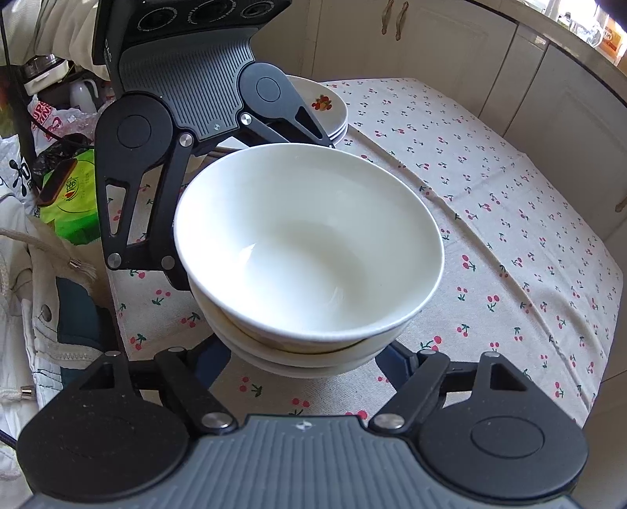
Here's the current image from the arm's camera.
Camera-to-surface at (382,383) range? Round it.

Around 17 centimetres.

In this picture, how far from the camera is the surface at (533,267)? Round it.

The surface at (533,267) sits about 24 centimetres away.

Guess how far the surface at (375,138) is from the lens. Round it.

Roughly 33 centimetres from the viewpoint.

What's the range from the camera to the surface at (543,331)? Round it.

I'd estimate 20 centimetres.

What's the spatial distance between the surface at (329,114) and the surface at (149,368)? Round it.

Somewhere around 30 centimetres.

